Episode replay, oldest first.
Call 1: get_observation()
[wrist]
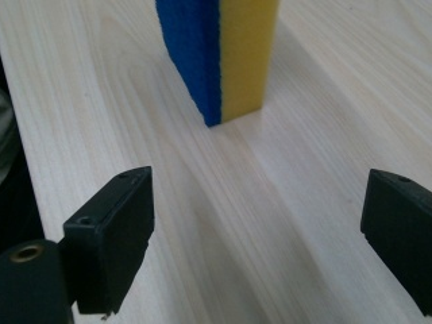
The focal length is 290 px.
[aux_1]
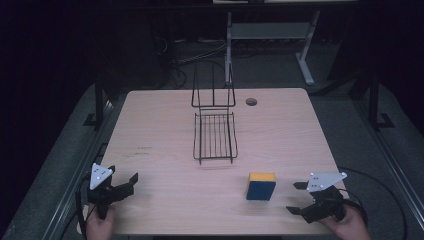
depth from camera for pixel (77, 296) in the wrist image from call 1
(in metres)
0.068 m
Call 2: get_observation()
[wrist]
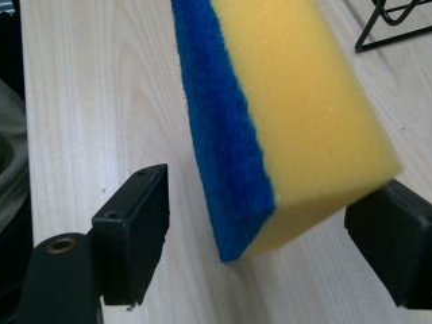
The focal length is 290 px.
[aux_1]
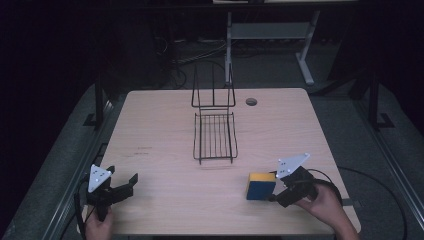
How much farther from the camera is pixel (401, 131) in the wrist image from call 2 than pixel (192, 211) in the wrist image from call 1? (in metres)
0.037 m
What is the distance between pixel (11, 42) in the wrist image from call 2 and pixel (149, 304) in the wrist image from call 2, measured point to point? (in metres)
0.335 m
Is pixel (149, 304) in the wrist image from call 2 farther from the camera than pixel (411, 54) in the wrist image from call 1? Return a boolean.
False
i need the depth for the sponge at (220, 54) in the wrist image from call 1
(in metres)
0.121 m
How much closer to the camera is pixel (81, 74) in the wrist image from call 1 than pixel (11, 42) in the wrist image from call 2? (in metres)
0.150 m
